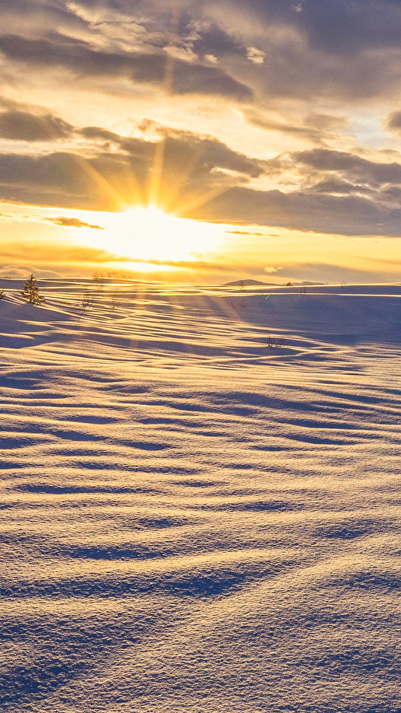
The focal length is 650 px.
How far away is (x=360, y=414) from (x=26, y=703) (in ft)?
10.3

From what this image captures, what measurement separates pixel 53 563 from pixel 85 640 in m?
0.41

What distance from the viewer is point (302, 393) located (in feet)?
15.4

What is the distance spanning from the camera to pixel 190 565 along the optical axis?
1987 millimetres

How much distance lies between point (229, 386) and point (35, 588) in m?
3.08

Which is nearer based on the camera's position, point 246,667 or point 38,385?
point 246,667

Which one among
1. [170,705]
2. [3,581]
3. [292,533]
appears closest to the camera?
[170,705]

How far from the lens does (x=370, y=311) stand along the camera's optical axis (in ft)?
35.9

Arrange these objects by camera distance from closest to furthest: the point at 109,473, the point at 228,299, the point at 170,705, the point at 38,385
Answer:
the point at 170,705, the point at 109,473, the point at 38,385, the point at 228,299

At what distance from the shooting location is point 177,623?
65.8 inches

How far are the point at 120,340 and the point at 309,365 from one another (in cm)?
200

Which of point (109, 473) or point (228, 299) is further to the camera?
point (228, 299)

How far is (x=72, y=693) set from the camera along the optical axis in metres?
1.38

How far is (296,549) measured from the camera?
2.15 m

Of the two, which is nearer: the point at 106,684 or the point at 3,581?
the point at 106,684

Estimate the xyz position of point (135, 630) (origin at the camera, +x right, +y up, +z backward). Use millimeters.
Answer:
(-162, -674, -1625)

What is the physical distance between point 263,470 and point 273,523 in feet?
2.03

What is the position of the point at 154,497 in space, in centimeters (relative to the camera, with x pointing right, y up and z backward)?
(-18, -55, -255)

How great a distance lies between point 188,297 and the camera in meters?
12.0

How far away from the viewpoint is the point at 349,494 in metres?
2.71

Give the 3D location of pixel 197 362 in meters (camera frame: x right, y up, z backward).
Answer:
(-0.04, -0.06, -5.89)

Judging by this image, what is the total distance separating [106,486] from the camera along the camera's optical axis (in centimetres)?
262

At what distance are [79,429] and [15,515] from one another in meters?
1.14
